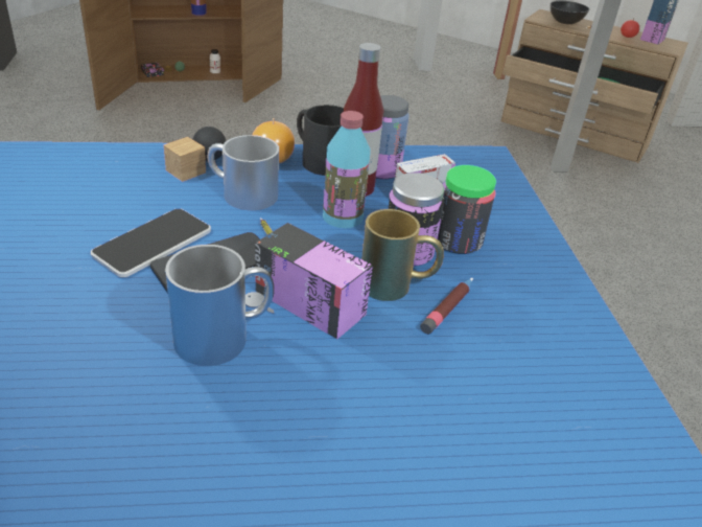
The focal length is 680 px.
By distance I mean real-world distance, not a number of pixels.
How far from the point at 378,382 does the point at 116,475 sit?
0.294 metres

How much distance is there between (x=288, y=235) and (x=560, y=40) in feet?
6.612

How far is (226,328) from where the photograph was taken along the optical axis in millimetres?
746

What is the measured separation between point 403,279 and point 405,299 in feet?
0.107

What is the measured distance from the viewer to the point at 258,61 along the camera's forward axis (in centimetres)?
274.1

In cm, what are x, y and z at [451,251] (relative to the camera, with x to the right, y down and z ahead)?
(14.3, -1.7, 97.6)

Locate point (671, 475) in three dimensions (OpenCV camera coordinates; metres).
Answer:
(0.324, 0.214, 0.706)

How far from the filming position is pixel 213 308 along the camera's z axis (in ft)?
2.363

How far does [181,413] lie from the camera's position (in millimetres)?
712

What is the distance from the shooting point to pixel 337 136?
946 mm

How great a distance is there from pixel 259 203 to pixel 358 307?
0.282 meters

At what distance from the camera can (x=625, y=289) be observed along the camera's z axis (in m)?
1.969

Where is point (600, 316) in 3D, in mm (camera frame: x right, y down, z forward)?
(322, 68, 899)

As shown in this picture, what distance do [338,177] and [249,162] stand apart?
13.3 centimetres

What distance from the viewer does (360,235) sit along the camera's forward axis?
39.36 inches

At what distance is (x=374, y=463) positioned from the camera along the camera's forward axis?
0.684 meters

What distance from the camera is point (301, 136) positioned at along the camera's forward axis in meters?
1.176

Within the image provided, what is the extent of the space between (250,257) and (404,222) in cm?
21.4
